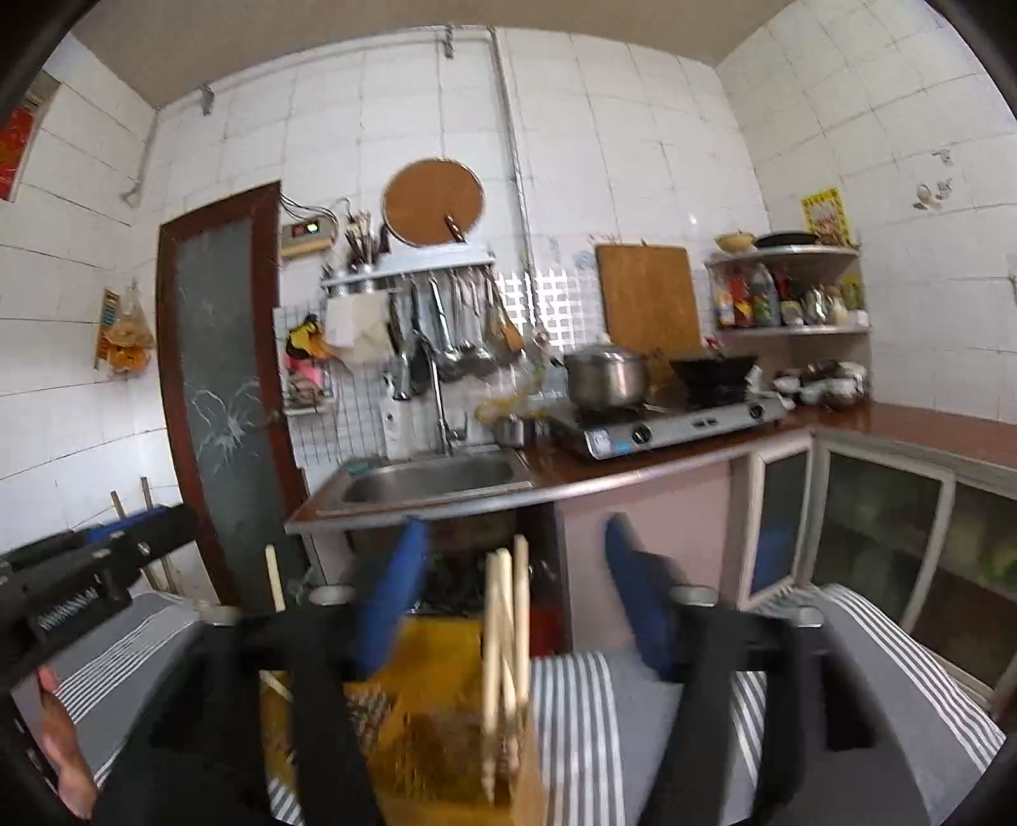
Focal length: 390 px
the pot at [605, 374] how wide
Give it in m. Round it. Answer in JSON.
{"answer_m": 0.23}
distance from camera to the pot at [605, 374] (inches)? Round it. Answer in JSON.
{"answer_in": 41}
